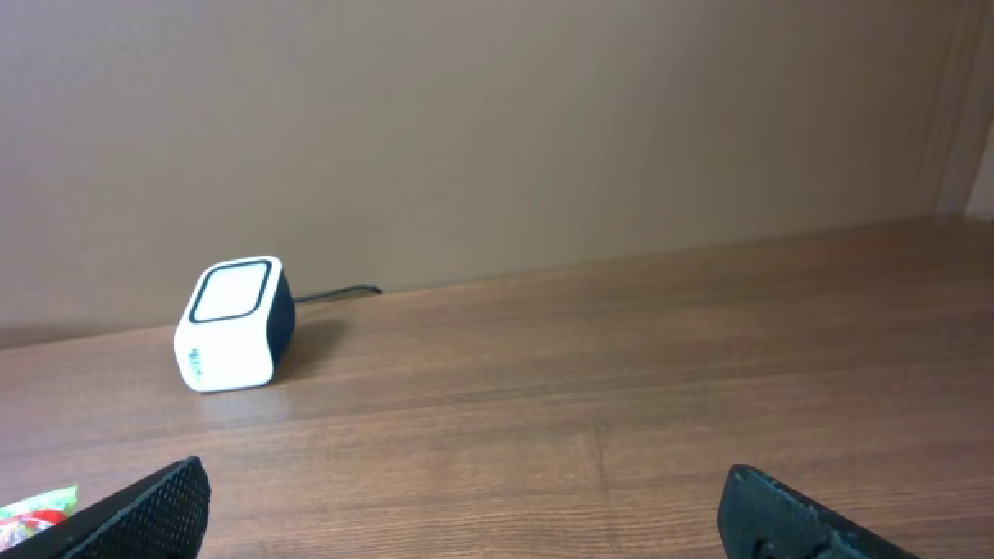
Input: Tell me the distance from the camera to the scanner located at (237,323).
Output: approx. 0.48 meters
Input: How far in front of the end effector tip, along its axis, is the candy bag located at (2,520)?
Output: approx. 0.18 meters
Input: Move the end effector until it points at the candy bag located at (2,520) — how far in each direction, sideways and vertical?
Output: 0.30 meters left, then 0.21 meters down
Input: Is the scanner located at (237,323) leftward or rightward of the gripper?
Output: left
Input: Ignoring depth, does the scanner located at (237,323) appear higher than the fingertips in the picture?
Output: yes
